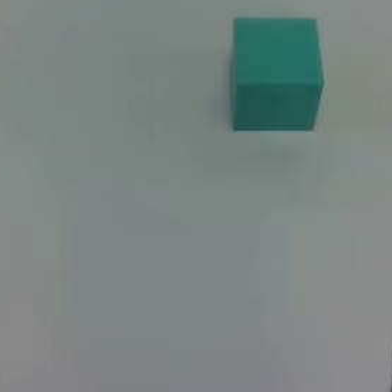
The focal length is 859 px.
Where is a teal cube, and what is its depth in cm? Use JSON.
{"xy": [276, 70], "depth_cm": 39.6}
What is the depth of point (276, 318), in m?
0.358
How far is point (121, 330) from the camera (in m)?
0.353
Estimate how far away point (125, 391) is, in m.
0.338
